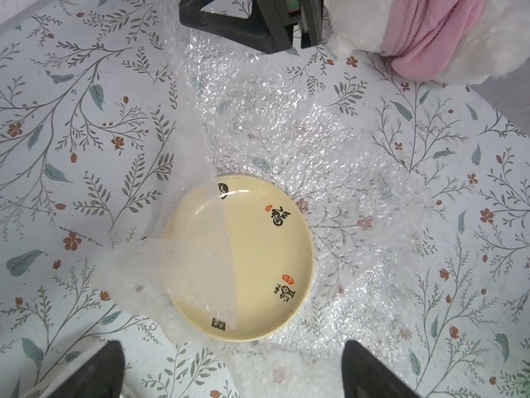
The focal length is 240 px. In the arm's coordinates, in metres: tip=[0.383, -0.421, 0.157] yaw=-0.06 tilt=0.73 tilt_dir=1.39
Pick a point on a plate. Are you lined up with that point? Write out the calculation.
Plate: pixel (267, 259)
Where the gripper would land, going straight down: (221, 310)
Gap right in the picture ≈ 0.046 m
Gap up in the picture ≈ 0.046 m
Picture right, in the arm's axes = (cos(yaw), sin(yaw)) = (cos(-0.06), sin(-0.06)) = (0.998, -0.060)
Picture up, in the arm's axes = (-sin(yaw), cos(yaw)) = (0.060, 0.998)
Move = gap right · picture right + gap up · picture up = 0.046 · (0.998, -0.060) + 0.046 · (0.060, 0.998) = (0.049, 0.043) m
Goal = tip + move = (0.383, -0.421) + (0.049, 0.043) = (0.432, -0.378) m
Length of the move = √(0.049² + 0.043²) = 0.065 m
Lined up (within 0.02 m)? 0.065 ≥ 0.02, so no
